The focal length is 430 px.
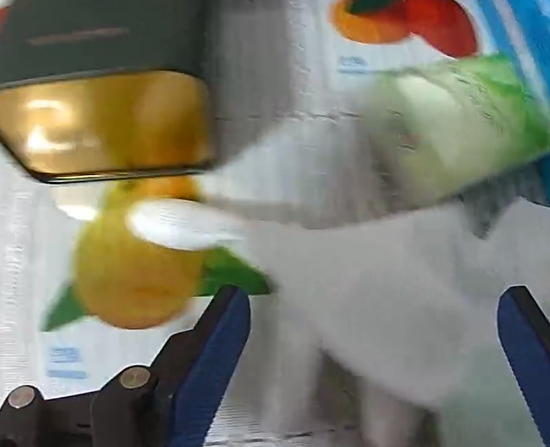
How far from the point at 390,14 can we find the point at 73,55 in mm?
161

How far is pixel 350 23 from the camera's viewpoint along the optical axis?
0.623ft

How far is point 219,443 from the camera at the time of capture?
12.6 cm

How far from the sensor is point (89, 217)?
0.15 meters

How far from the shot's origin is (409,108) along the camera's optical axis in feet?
0.46

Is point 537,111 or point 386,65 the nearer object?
point 537,111

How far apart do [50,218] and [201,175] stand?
2.53 inches

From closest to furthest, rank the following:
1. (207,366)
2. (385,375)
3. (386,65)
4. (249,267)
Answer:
(207,366)
(385,375)
(249,267)
(386,65)

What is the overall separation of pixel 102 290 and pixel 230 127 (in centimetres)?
8.0

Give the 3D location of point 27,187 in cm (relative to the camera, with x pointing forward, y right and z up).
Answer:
(15.3, -10.4, 1.1)

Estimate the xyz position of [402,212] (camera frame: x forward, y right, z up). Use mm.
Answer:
(157, 49, 4)

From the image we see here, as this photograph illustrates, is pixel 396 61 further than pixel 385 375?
Yes

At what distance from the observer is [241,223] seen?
14.5cm

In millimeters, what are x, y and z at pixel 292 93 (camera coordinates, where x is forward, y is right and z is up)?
(174, 6, 55)

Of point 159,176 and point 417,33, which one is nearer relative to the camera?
point 159,176

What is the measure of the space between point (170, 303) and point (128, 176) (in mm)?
51

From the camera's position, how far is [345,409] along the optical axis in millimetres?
132

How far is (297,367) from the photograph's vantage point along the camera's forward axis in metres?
0.14

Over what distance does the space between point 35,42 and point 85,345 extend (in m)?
0.10

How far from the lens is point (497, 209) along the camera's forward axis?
0.16 meters

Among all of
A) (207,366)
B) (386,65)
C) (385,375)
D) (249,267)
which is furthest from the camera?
(386,65)

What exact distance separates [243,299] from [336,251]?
40 millimetres

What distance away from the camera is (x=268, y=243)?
0.14 meters
